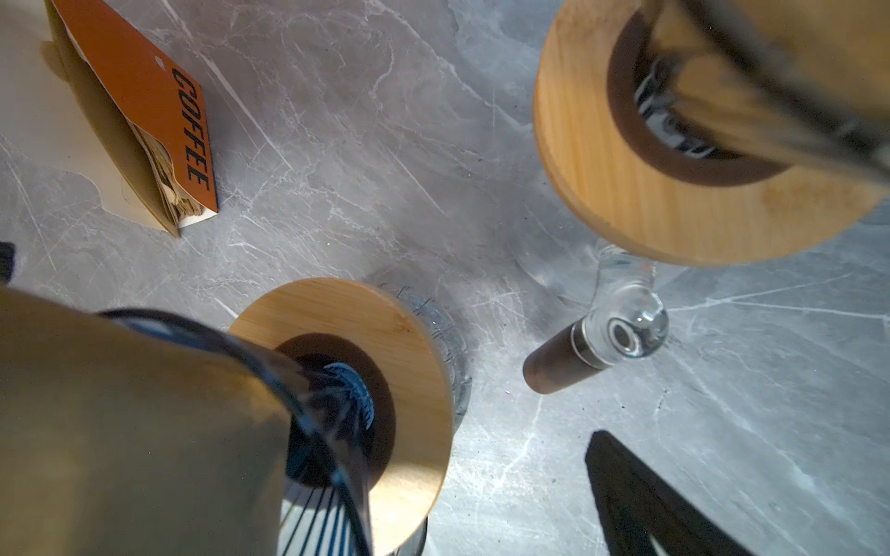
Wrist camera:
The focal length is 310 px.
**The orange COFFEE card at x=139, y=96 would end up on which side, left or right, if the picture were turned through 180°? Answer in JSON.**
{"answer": "right"}

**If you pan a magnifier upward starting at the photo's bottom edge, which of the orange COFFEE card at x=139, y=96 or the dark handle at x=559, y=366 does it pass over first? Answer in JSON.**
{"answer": "the dark handle"}

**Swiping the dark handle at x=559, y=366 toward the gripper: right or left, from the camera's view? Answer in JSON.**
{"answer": "left"}

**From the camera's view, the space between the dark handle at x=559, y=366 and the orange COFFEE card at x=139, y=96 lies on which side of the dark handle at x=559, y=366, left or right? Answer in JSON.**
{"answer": "left"}

